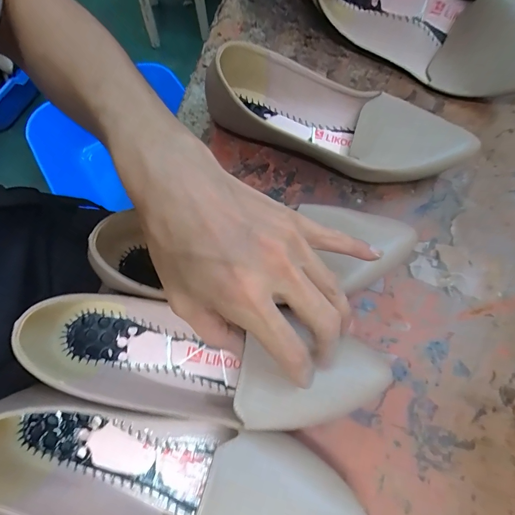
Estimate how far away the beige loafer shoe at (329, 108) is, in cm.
30.3
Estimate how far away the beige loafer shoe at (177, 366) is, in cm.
22.2
